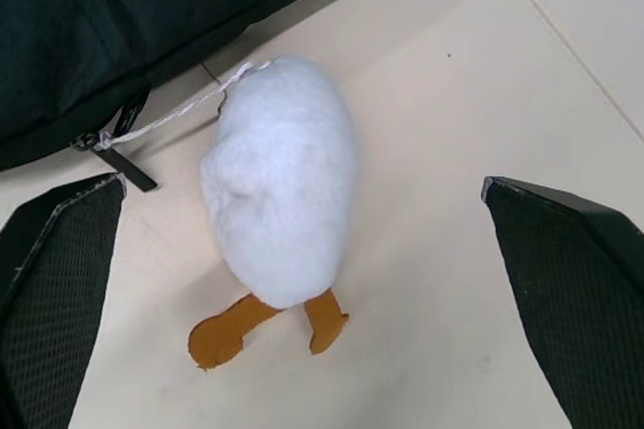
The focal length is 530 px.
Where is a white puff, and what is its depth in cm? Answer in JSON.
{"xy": [279, 170], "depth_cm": 17.8}
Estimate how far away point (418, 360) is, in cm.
20.6
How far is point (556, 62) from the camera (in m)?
0.279
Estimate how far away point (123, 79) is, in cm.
19.0
